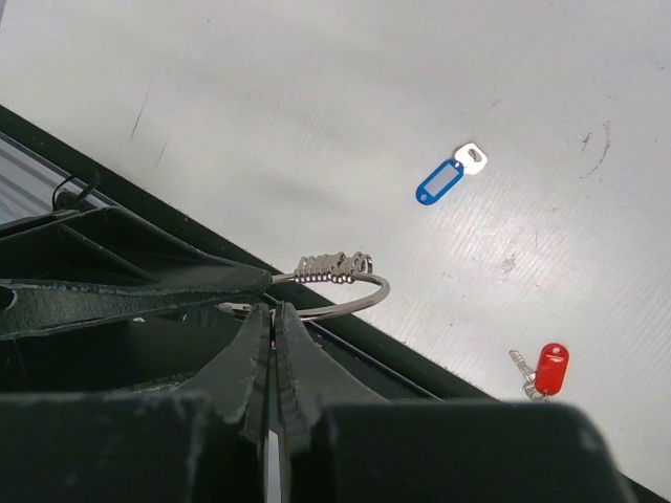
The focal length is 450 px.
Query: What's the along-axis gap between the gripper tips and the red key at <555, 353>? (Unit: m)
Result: Approximately 0.107 m
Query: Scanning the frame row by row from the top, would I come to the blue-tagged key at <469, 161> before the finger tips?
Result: Yes
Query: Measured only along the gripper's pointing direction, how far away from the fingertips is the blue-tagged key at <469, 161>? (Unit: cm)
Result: Approximately 23.4 cm
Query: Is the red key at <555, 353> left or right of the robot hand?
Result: Right
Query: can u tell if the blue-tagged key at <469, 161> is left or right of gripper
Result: Right
